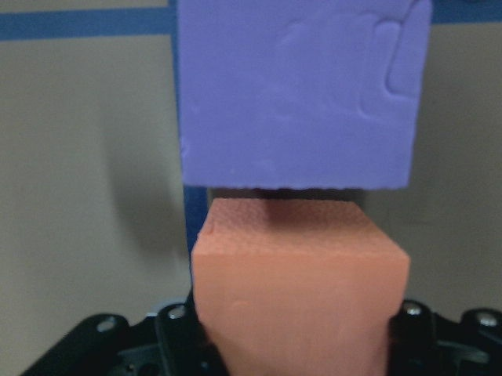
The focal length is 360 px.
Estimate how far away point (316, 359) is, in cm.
11.3
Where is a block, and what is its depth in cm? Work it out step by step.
Location: (300, 280)
Opposite edges: (194, 287), (404, 287)
Apparent size = 404 - 194 = 210 px
True size ≈ 6.2 cm
Distance = focal length × true size / apparent size = 360 × 6.2 / 210 = 10.6 cm
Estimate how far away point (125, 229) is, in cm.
16.7
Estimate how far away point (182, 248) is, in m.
0.169
